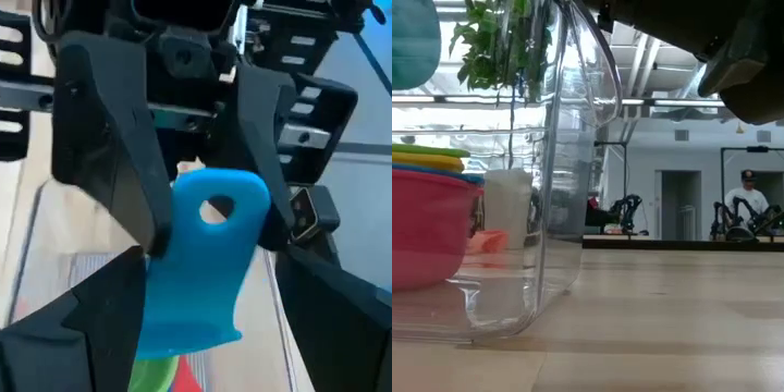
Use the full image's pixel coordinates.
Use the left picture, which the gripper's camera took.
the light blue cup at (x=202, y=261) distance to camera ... 10.4 cm
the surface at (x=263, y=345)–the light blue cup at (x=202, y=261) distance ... 24.2 cm
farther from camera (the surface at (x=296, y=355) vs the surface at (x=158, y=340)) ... The surface at (x=296, y=355)
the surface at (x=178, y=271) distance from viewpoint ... 10.4 cm
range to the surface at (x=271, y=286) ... 34.5 cm
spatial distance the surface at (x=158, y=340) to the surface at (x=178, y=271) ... 2.7 cm
